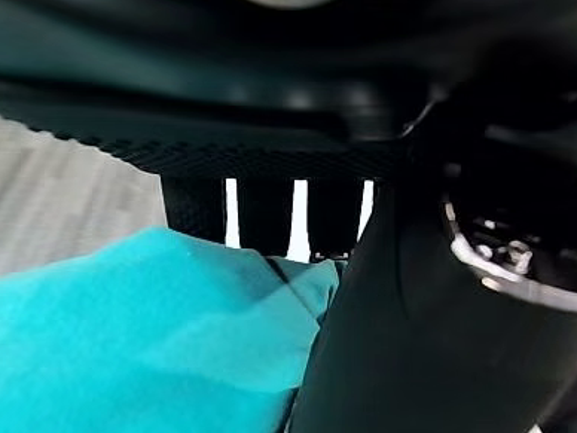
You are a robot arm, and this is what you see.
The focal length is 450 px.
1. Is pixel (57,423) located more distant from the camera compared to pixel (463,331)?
Yes
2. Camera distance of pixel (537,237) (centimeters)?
6.1 centimeters or so.
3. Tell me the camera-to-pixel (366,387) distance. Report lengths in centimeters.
About 6.8 centimeters.
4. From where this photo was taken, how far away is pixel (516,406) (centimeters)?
It's roughly 6.1 centimeters from the lens.
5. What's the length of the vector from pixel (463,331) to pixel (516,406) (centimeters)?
I'd say 1.6 centimeters.
